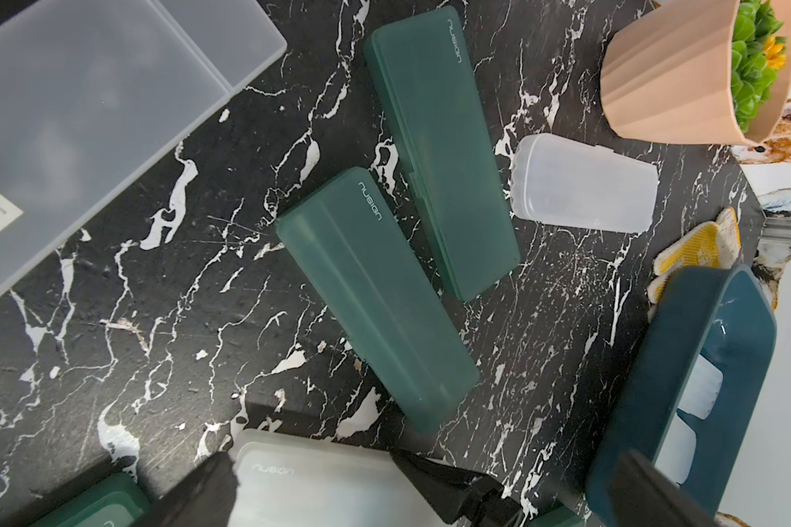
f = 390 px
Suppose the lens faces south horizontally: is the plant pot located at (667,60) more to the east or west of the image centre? West.
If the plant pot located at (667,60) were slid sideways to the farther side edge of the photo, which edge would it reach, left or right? Left.
